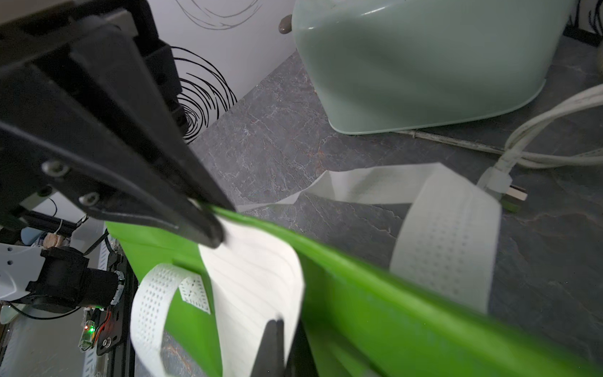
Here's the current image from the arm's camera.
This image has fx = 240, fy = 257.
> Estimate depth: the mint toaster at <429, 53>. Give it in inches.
~8.9 inches
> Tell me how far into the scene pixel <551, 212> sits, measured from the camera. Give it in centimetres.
~23.2 centimetres
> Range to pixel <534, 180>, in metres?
~0.247 metres
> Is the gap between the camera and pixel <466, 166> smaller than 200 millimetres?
No
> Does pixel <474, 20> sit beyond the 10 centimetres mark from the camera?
Yes
